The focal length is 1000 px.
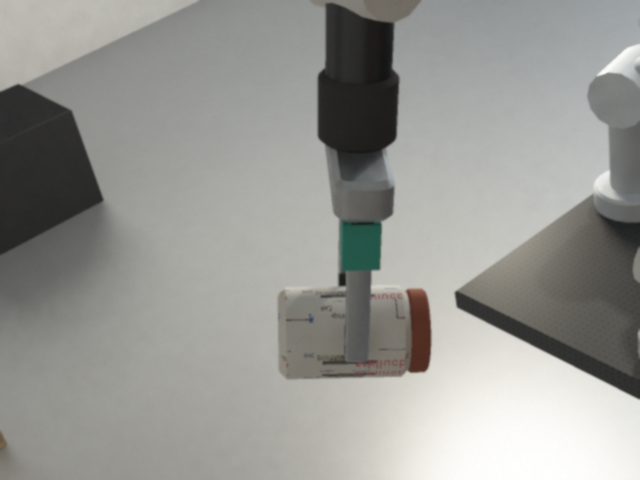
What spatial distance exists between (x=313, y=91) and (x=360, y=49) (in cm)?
304.6

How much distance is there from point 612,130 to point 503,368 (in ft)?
3.260

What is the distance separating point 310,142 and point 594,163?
0.943m

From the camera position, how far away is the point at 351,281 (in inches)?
27.26

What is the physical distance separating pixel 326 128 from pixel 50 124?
2524 mm

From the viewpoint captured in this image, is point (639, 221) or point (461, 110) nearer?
point (639, 221)

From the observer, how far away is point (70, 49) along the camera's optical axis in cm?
438.7

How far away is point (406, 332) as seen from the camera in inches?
29.09

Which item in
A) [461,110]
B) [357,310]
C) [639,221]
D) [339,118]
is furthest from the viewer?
[461,110]

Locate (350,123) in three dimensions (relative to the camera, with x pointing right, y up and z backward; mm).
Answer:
(20, 77, -658)

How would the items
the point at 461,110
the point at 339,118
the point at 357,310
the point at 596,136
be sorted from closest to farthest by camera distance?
the point at 339,118 → the point at 357,310 → the point at 596,136 → the point at 461,110

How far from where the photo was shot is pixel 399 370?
75.1 centimetres

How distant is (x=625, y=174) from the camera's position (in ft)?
4.424

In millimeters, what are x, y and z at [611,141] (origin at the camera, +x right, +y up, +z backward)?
(393, 133, -1340)

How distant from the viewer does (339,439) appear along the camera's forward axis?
2.134 metres

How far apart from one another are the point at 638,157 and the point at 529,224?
4.446ft

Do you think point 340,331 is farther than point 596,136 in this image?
No

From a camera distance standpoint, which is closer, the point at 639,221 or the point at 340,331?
the point at 340,331

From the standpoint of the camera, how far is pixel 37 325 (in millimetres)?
2716

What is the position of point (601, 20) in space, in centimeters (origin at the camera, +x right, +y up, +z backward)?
(104.6, 81.5, -369.8)

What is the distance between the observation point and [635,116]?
4.181 ft

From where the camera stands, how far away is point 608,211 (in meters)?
1.374

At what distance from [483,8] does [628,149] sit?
282.0 cm
